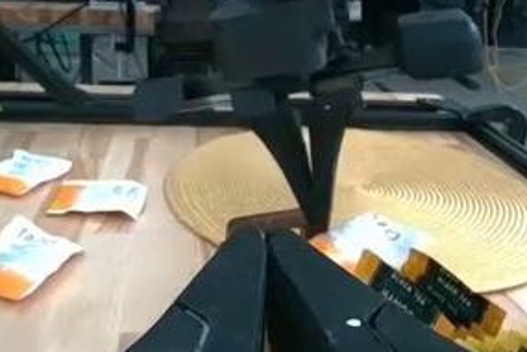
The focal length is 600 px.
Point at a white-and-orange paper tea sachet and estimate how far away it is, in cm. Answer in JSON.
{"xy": [82, 195], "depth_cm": 53.1}
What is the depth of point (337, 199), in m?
0.549
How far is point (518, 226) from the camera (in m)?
0.511
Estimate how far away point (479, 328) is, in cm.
27.2
